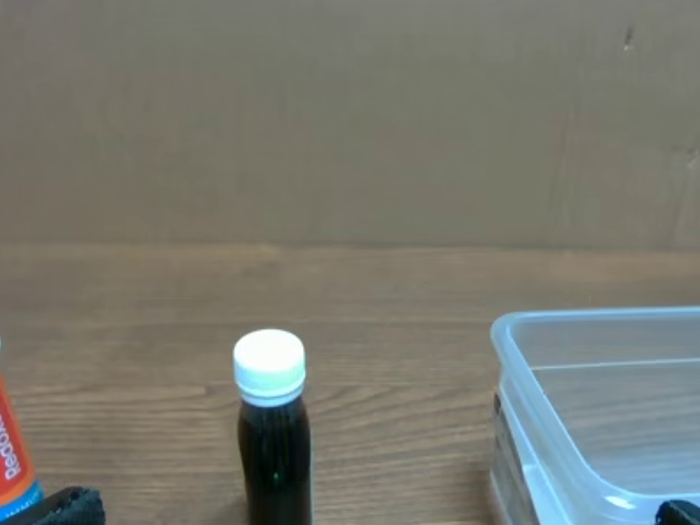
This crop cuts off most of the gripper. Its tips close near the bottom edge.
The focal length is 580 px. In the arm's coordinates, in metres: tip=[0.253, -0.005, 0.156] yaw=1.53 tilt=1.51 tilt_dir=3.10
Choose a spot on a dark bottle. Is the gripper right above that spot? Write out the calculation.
Dark bottle: pixel (274, 430)
Where the gripper would land: below the picture
Gap right in the picture ≈ -0.039 m
Gap up in the picture ≈ 0.118 m
Picture right, in the arm's axes = (cos(yaw), sin(yaw)) = (cos(1.53), sin(1.53)) = (0.041, 0.999)
Picture up, in the arm's axes = (-sin(yaw), cos(yaw)) = (-0.999, 0.041)
Move = gap right × picture right + gap up × picture up = -0.039 × (0.041, 0.999) + 0.118 × (-0.999, 0.041) = (-0.119, -0.034) m
New position = tip + move = (0.253, -0.005) + (-0.119, -0.034) = (0.134, -0.039) m
Distance to move = √((-0.119)² + (-0.034)²) = 0.124 m
Lined up (within 0.02 m)? 0.124 ≥ 0.02, so no
